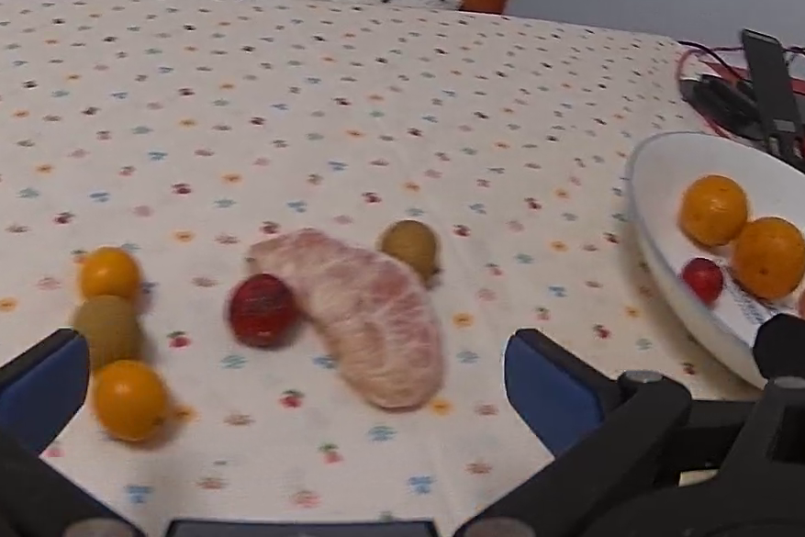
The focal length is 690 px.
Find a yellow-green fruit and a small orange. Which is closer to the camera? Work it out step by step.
Yellow-green fruit: at (408, 242), depth ≈ 27.0 cm
Small orange: at (106, 272), depth ≈ 23.2 cm
Depths: 23.2 < 27.0
Closer to the camera: small orange
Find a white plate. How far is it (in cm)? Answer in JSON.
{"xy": [667, 163], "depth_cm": 33.8}
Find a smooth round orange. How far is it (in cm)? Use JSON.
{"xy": [127, 396], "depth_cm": 19.1}
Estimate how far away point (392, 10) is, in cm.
53.1
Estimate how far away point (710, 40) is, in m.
1.081
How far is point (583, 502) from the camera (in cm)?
6.5
